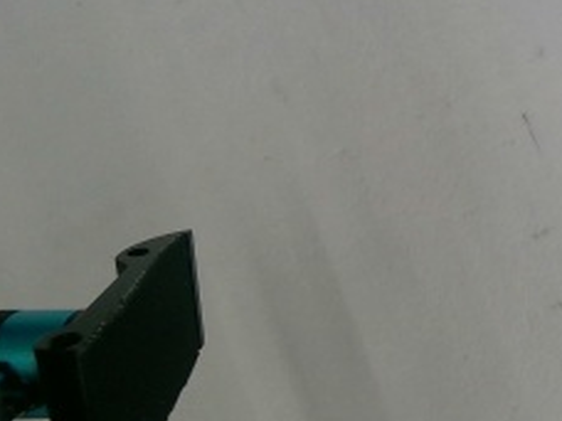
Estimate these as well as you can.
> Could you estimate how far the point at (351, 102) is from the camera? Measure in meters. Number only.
0.20
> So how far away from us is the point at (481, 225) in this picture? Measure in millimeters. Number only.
189
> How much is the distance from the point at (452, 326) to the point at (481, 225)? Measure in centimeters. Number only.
4
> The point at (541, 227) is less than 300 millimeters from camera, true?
yes
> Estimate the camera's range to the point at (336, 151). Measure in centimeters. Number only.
19
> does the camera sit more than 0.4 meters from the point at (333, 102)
no
